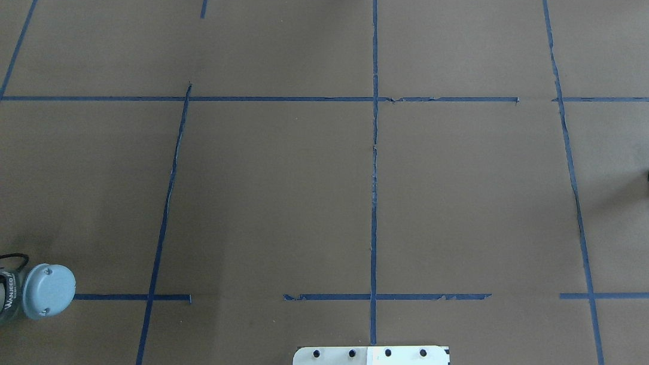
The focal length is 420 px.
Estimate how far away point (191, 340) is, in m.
0.728
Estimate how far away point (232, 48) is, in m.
0.938
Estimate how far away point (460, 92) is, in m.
0.903
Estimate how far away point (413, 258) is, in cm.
78.5
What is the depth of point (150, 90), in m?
0.898
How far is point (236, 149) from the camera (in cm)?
85.6
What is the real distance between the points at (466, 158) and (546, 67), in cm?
28.9
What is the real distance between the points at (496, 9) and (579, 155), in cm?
38.9
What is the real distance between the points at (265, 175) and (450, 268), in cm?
40.1
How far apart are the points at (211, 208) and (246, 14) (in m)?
0.457
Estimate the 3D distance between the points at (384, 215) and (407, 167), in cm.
10.7
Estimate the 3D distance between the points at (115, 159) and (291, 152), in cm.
35.5
